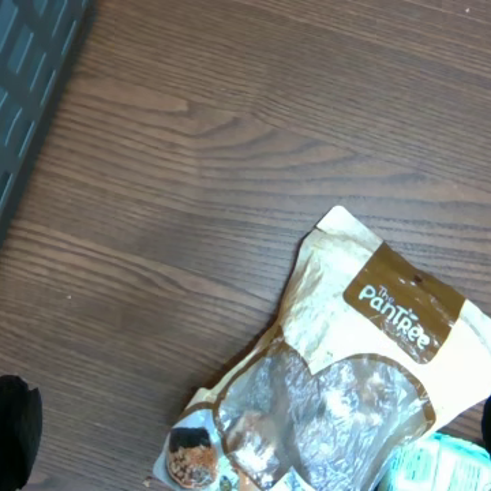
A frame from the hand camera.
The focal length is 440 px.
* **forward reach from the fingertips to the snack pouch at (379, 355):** 15.5cm
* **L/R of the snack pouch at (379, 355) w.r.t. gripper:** Right
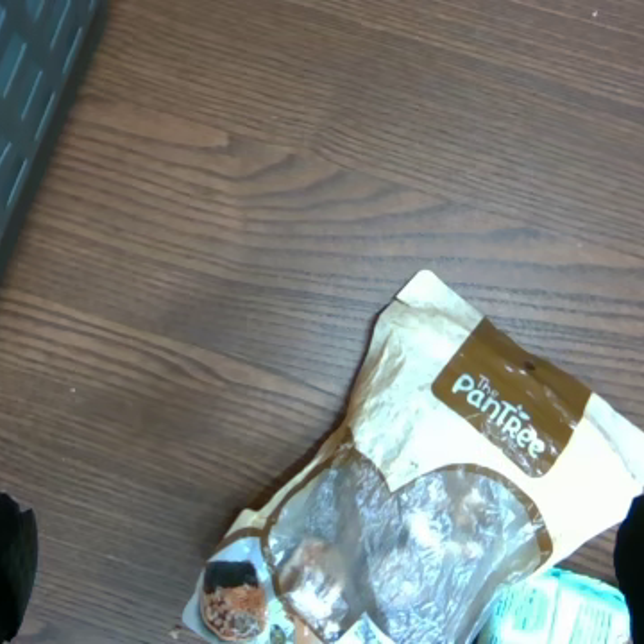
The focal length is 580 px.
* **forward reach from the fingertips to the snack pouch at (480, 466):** 15.5cm
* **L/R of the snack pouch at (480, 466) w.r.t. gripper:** Right
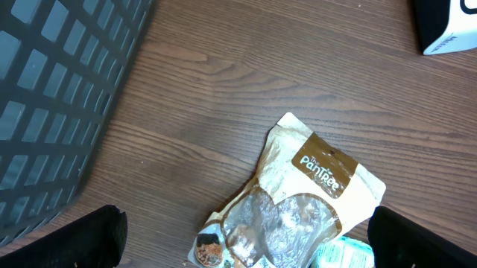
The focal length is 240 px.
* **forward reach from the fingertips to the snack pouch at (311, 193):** 15.6cm
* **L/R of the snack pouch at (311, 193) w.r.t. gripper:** Right
